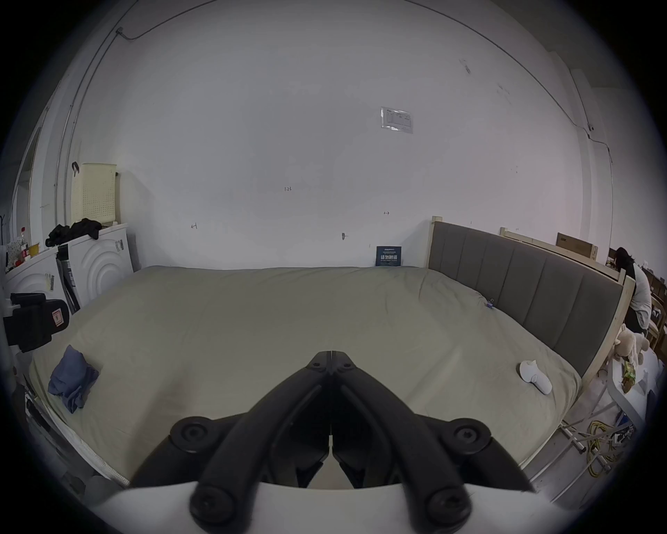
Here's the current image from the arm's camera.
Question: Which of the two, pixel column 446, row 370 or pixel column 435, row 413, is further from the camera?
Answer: Pixel column 446, row 370

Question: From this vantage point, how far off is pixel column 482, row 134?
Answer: 105.1 centimetres

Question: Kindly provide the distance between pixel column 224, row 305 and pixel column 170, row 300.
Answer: 28.7 centimetres

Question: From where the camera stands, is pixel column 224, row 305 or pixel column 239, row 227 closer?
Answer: Pixel column 224, row 305

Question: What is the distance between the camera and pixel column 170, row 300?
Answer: 65.9 centimetres

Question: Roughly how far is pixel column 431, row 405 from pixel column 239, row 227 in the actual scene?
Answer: 123.5 centimetres

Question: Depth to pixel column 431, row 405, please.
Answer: 31.4 centimetres

